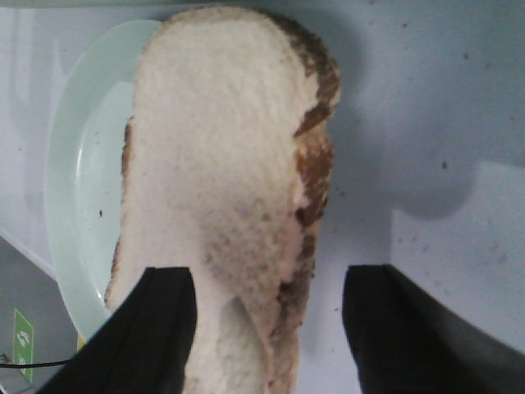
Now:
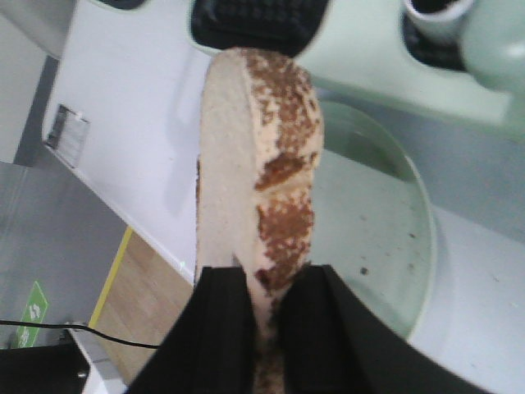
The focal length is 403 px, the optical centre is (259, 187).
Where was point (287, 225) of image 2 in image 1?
moved
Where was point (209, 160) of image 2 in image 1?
moved
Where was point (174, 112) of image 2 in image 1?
[13, 92]
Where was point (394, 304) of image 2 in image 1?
hidden
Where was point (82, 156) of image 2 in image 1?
out of view
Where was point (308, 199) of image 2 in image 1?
moved
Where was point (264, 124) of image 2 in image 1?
moved
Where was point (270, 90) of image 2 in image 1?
moved
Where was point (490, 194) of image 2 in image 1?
hidden
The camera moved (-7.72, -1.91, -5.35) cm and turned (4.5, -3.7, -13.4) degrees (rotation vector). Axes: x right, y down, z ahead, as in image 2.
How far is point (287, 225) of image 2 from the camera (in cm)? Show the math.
In image 1: it moved, so can't triangulate
Estimated depth ≈ 8.9 cm
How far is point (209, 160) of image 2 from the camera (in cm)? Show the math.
In image 1: it moved, so can't triangulate
Estimated depth ≈ 13.0 cm
